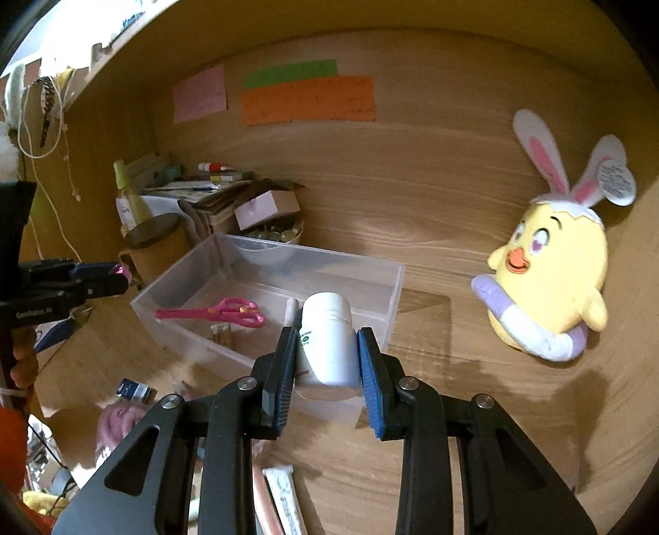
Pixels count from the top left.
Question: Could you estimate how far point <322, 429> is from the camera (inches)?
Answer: About 7.6 inches

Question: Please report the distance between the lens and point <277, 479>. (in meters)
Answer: About 0.140 meters

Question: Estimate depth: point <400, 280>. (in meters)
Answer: About 0.242 meters

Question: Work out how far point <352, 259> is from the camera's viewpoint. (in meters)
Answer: About 0.277 meters

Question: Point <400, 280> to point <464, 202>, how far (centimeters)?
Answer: About 16.2 centimeters

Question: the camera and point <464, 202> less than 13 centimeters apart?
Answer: Nope

